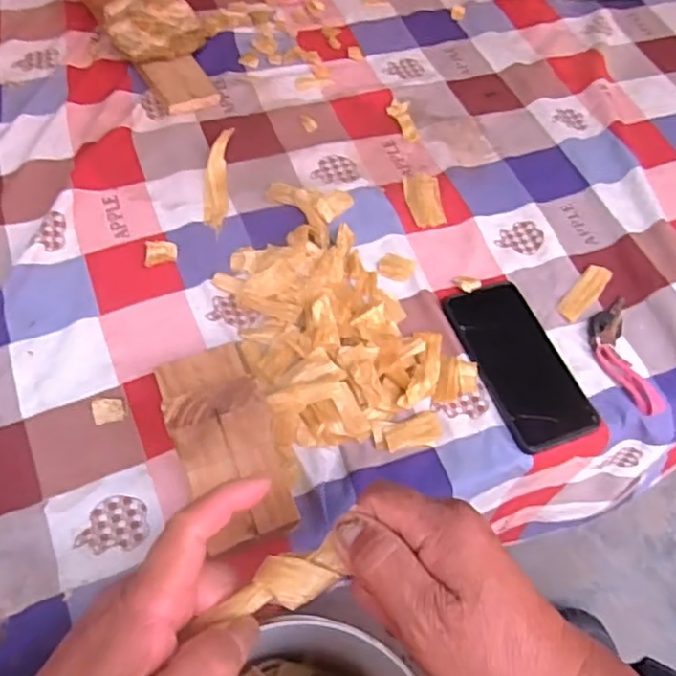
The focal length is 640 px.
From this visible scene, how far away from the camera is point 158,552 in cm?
29.1

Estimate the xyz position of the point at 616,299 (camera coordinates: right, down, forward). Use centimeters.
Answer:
(27.1, -3.7, 61.3)

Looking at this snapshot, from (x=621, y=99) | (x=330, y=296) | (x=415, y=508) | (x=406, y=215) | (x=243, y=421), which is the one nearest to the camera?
(x=415, y=508)

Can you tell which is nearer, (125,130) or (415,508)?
(415,508)

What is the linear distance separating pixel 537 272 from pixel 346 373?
0.23 m

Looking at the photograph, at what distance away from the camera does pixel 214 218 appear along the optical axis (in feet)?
2.09

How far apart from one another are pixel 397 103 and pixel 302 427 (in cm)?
42.1

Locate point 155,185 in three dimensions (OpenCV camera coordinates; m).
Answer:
(-0.186, -0.155, 0.658)

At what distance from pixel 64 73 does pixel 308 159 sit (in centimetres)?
29.9

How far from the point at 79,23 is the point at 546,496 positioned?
0.77 meters

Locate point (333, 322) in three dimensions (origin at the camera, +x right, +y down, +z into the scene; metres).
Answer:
(-0.004, -0.013, 0.553)

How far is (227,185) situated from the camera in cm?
66.1

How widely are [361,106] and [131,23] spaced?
26.7 cm

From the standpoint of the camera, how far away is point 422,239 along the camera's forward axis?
63.5 centimetres

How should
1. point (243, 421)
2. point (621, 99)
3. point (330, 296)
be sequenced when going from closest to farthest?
point (243, 421) < point (330, 296) < point (621, 99)

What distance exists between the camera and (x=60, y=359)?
1.806ft

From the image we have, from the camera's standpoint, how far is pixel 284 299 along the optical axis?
22.84 inches

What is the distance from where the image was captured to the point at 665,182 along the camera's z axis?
69.9 cm

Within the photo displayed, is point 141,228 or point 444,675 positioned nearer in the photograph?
point 444,675

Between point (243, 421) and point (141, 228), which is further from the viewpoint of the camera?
point (141, 228)

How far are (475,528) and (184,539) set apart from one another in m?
0.13

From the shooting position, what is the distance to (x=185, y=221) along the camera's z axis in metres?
0.64

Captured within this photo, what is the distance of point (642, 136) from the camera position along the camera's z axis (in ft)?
2.39
